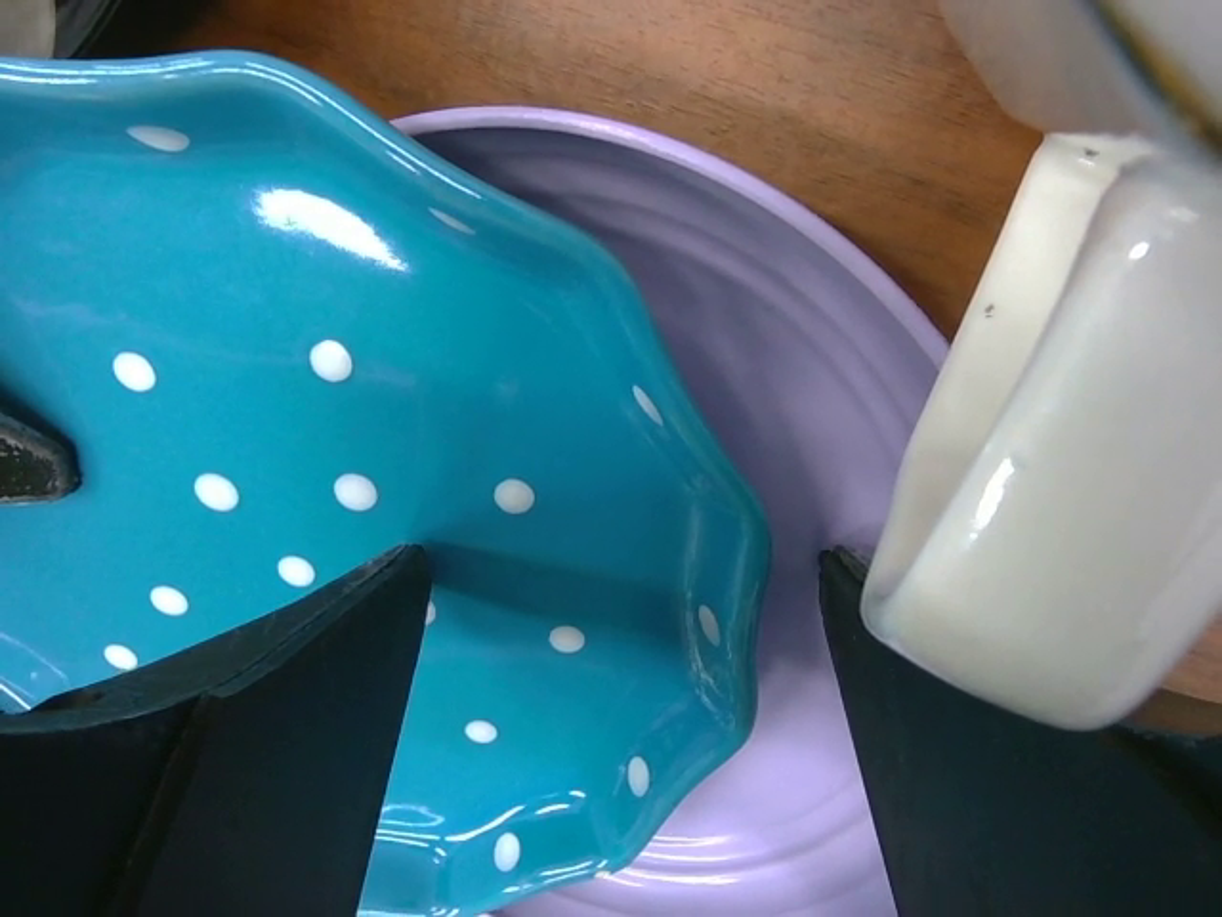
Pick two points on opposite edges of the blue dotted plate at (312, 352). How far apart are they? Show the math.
Actual size ≈ 12.9 cm
Edge pixels: (84, 484), (741, 484)
Apparent size = 741 − 84 = 657 px
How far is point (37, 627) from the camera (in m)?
0.167
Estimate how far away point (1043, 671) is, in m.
0.070
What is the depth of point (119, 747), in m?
0.061
